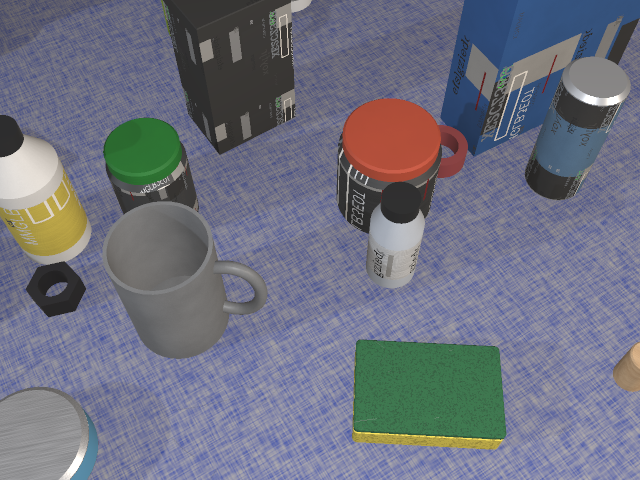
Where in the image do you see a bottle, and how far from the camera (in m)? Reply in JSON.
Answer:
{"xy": [395, 236], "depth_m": 0.558}

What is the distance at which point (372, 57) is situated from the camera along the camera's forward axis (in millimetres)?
771

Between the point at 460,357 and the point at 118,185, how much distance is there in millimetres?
302

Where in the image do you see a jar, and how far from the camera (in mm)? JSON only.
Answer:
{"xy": [148, 165], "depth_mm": 570}

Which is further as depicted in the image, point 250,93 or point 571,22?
point 250,93

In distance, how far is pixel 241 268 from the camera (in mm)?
524

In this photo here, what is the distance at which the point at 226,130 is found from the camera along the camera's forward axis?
0.678 metres

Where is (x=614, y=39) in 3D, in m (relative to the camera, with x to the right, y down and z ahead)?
(0.269, -0.183, 0.663)

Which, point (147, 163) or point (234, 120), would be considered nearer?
point (147, 163)

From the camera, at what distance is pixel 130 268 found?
1.864 feet

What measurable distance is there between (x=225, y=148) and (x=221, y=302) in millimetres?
188

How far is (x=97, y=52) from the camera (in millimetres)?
775

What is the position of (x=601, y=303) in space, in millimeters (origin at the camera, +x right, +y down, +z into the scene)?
(238, 54, 614)

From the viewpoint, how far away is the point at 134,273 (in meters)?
0.578

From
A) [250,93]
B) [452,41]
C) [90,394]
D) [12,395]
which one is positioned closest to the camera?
[12,395]

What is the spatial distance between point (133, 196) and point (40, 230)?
0.082m

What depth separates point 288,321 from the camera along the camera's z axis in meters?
0.605

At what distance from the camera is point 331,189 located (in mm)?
678

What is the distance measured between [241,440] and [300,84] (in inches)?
14.67
